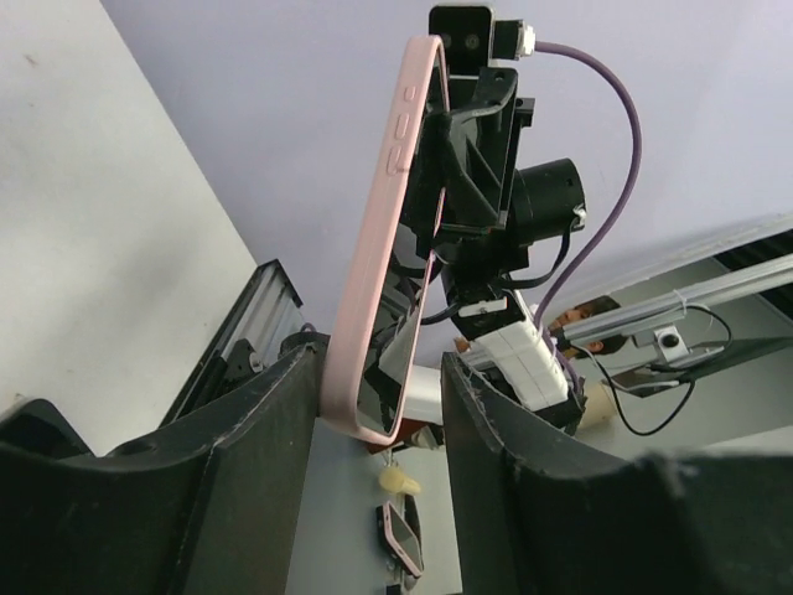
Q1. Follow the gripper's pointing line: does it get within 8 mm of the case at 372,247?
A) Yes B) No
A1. B

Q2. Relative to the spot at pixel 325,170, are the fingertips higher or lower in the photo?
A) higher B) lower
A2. B

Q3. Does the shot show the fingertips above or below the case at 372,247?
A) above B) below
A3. B

